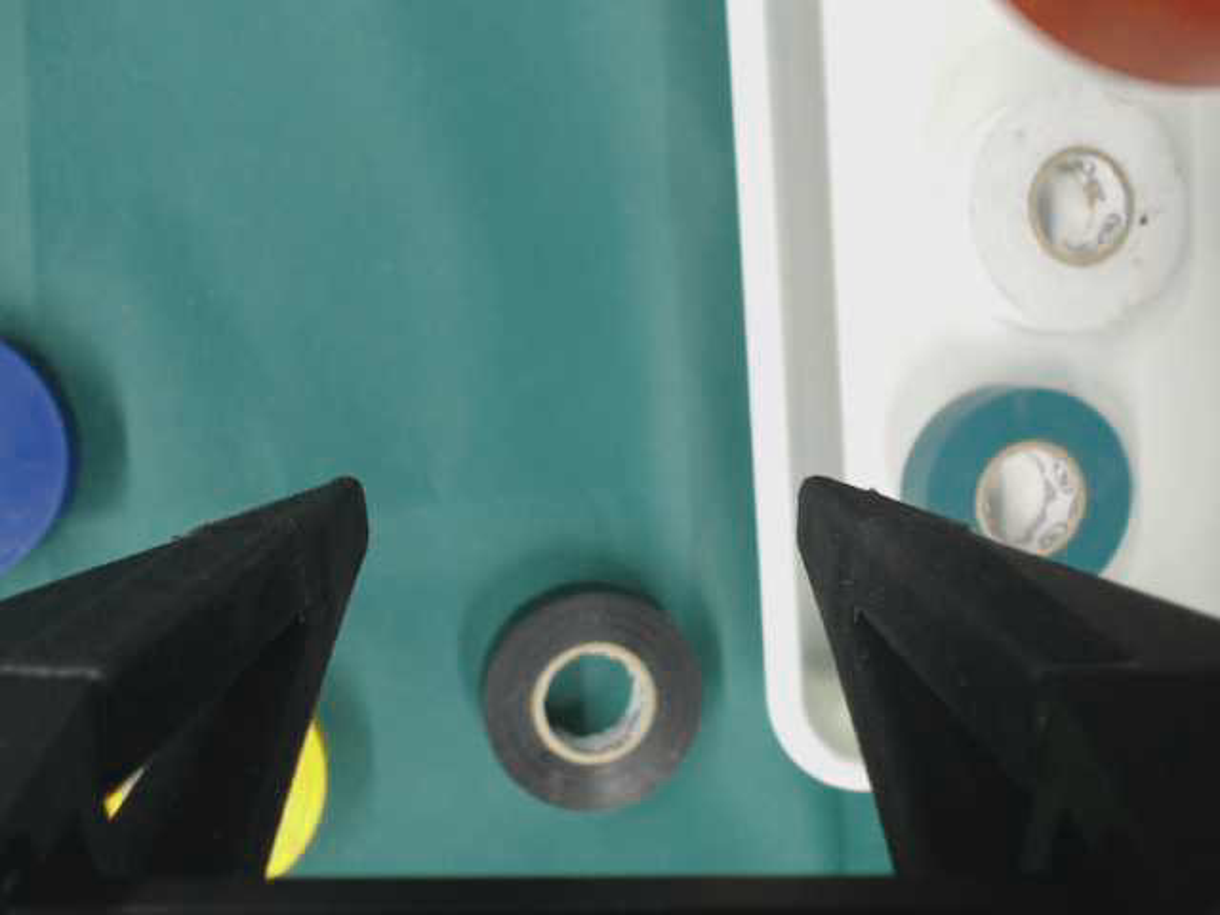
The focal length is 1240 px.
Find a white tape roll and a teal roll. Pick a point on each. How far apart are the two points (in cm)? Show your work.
White tape roll: pixel (1077, 201), depth: about 39.6 cm
Teal roll: pixel (1026, 466), depth: about 39.9 cm
Offset in the image plane: about 8.6 cm
Depth offset = 39.9 - 39.6 = 0.3 cm
Distance = sqrt(offset in the image plane^2 + depth offset^2) = sqrt(8.6^2 + 0.3^2) = 8.6 cm
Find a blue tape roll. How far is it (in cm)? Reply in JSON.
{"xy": [950, 456], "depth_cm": 38.0}
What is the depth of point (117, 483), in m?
0.352
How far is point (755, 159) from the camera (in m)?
0.340
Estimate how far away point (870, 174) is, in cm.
38.5
